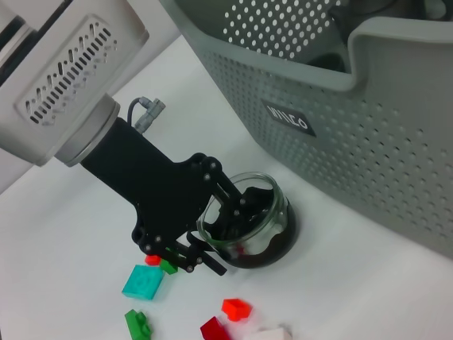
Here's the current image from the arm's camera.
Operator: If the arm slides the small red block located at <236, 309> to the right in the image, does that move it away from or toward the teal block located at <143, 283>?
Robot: away from
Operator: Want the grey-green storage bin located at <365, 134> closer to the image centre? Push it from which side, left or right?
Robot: right
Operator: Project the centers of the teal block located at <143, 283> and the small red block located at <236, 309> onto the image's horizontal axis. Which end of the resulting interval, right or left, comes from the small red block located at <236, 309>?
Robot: right
